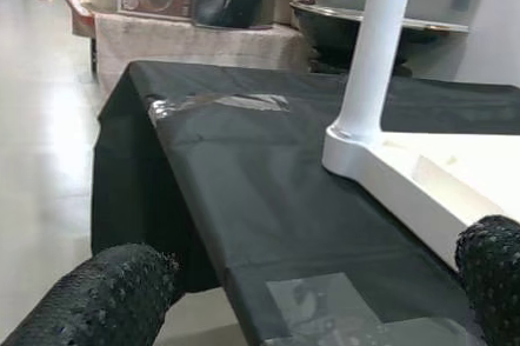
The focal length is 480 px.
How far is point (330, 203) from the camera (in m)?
0.391
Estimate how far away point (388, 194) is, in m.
0.400
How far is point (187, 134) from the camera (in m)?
0.477
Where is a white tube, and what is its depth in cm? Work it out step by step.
Position in the image: (357, 125)
Edge pixels: (360, 29), (399, 39)
Size in the image = √((399 − 360)² + (39 − 29)²) = 40 px
Physical size ≈ 3.5 cm
Depth = focal length × physical size / size in the image = 480 × 3.5 / 40 = 42.0 cm
